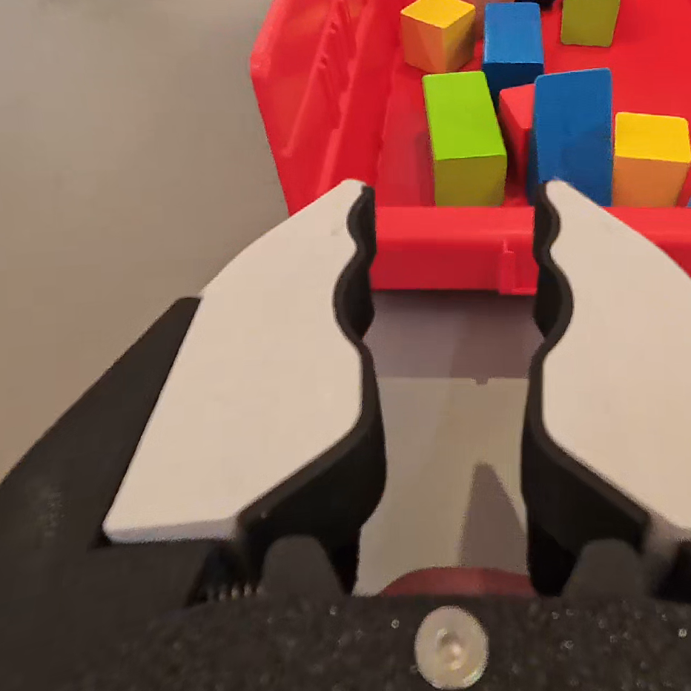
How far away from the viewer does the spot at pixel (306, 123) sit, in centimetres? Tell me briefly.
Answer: Close to 18.0 cm.
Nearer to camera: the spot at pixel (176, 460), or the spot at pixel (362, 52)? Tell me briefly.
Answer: That's the spot at pixel (176, 460).
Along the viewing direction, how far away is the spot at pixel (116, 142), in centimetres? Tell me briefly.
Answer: 30.7 cm from the camera.
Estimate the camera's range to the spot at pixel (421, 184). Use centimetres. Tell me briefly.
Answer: Its depth is about 25.9 cm.
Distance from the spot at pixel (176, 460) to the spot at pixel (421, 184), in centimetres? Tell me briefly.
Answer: I'd say 20.8 cm.
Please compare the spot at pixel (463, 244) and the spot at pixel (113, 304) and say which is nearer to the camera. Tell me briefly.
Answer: I'd say the spot at pixel (463, 244).
